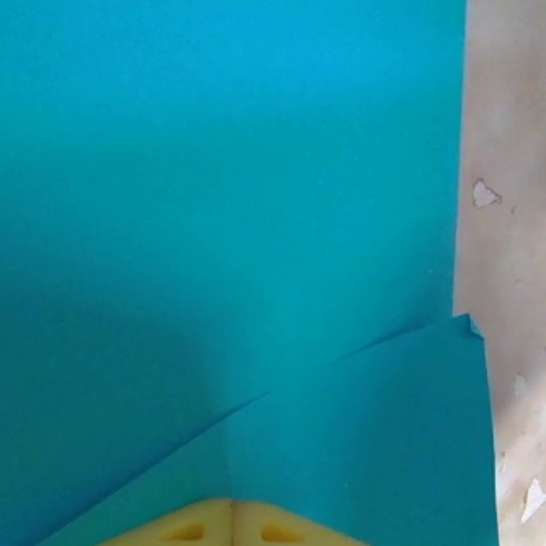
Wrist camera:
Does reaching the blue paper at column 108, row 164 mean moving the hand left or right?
The lateral correction needed for the blue paper at column 108, row 164 is to the left.
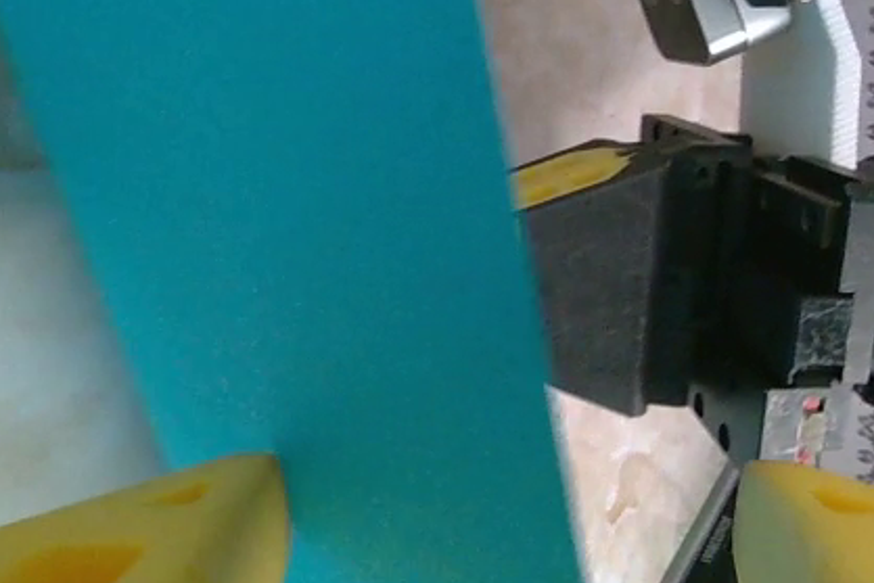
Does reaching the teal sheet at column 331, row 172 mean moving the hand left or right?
The lateral correction needed for the teal sheet at column 331, row 172 is to the left.
